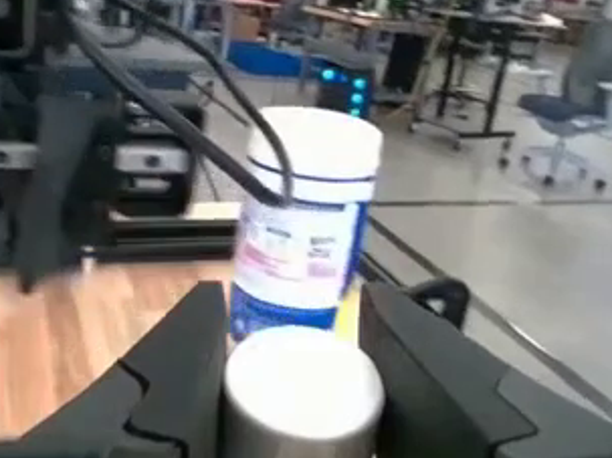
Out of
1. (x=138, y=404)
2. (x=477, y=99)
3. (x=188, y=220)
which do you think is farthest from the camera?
(x=477, y=99)

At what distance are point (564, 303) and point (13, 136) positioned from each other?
9.927 ft

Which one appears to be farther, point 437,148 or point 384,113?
point 384,113

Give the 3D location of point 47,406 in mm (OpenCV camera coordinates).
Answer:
(-193, 133, 478)

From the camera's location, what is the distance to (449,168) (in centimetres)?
474.1

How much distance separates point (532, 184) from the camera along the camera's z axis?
4721 millimetres

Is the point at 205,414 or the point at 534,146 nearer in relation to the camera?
the point at 205,414

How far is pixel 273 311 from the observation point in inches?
21.50

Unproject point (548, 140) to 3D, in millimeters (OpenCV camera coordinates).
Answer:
(1904, -714, 5442)

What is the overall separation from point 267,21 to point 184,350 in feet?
19.526

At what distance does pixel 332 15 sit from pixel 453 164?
1722 mm

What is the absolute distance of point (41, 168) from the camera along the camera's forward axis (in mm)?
217

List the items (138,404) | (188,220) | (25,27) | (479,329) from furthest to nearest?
(479,329)
(188,220)
(25,27)
(138,404)

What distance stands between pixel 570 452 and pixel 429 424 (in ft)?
0.061

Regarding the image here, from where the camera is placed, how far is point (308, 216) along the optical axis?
51.3 centimetres

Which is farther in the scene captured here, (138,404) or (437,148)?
(437,148)

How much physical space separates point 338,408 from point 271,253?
443 millimetres

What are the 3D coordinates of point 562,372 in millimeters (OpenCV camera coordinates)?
(899, 505, 2471)

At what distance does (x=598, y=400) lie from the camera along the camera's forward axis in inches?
91.68

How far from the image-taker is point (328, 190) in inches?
19.99

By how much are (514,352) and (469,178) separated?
7.279 ft

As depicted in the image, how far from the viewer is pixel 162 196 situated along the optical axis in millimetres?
291

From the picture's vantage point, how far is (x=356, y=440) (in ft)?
0.286
